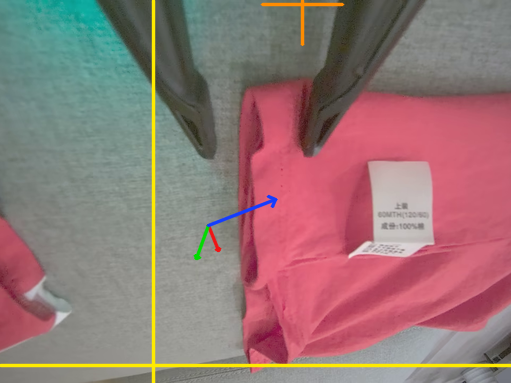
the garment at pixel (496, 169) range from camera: 12.0 centimeters
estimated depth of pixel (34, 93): 7.8 centimeters
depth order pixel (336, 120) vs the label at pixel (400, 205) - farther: the label at pixel (400, 205)
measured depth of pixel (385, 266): 16.3 centimeters
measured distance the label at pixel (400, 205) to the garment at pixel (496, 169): 6.1 centimeters
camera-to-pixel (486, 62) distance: 9.3 centimeters
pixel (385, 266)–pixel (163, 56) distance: 16.5 centimeters
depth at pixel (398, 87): 9.5 centimeters
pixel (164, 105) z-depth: 8.6 centimeters
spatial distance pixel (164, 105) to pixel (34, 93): 3.9 centimeters
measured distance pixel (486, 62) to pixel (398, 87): 3.7 centimeters
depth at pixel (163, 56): 6.4 centimeters
